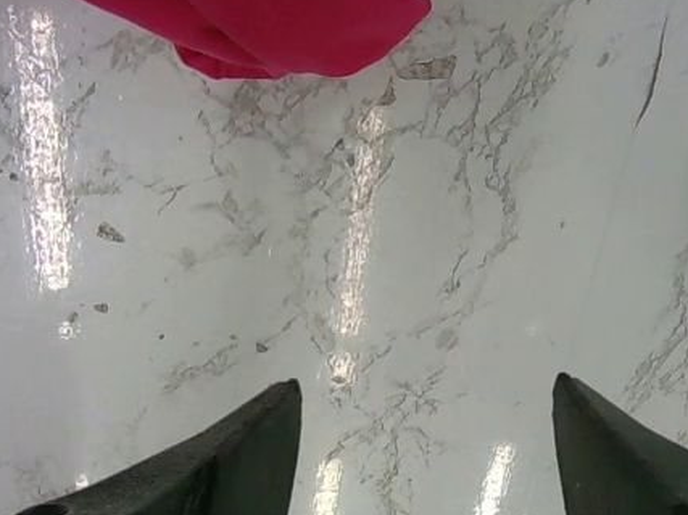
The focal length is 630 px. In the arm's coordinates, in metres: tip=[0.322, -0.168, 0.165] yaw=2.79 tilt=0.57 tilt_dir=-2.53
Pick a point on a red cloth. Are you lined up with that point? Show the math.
Red cloth: at (252, 0)
Going straight down, the gripper lands at: (309, 225)
Error right in the image ≈ -0.020 m
Error up in the image ≈ 0.087 m
Image right, in the arm's axes = (cos(yaw), sin(yaw)) = (cos(2.79), sin(2.79)) = (-0.939, 0.344)
Image up, in the arm's axes = (-sin(yaw), cos(yaw)) = (-0.344, -0.939)
Move = error right × image right + error up × image up = -0.020 × (-0.939, 0.344) + 0.087 × (-0.344, -0.939) = (-0.011, -0.089) m
Goal = tip + move = (0.322, -0.168) + (-0.011, -0.089) = (0.311, -0.257) m
Length of the move = √((-0.011)² + (-0.089)²) = 0.090 m
Lined up (within 0.02 m)? 0.090 ≥ 0.02, so no
